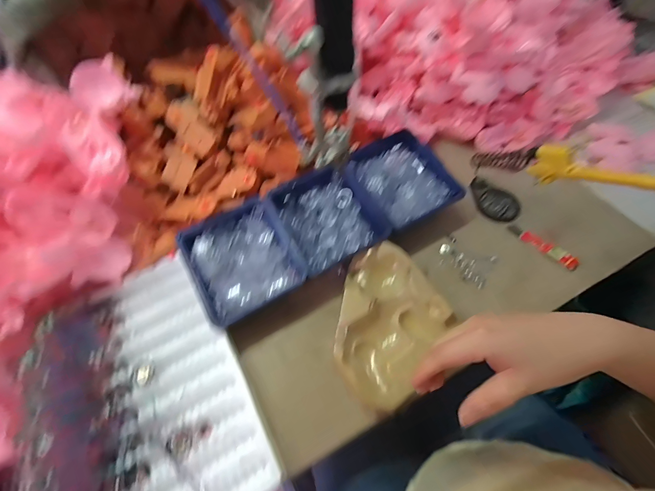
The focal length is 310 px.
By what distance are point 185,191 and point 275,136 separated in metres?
0.18

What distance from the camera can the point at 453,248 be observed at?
1.624 feet

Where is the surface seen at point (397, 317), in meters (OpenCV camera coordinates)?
(0.095, 0.098, 0.414)

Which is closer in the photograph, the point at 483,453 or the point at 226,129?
the point at 483,453

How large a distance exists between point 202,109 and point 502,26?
1.610 feet

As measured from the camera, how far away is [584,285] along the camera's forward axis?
0.45 m

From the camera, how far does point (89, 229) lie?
45.9 centimetres

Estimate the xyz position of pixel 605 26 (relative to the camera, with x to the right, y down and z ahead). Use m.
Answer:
(0.566, -0.447, 0.621)

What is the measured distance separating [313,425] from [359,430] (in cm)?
5.9

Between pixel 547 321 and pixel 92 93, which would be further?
pixel 92 93

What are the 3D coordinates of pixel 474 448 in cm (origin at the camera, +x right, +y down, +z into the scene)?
(18.2, 25.0, 37.6)

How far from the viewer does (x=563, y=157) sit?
398 mm

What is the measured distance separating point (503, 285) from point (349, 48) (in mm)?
381

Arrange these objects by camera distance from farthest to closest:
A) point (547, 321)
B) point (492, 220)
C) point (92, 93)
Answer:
point (492, 220)
point (92, 93)
point (547, 321)

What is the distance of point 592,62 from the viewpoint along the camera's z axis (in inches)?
23.52

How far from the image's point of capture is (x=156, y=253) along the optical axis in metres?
0.47

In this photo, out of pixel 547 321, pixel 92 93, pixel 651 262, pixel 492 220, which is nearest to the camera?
pixel 547 321

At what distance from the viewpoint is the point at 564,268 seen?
457 mm

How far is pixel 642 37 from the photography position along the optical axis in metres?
0.73

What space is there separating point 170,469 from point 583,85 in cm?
91.3

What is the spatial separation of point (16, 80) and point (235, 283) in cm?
41.1

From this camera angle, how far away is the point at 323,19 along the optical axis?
247mm

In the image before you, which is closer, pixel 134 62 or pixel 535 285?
pixel 535 285
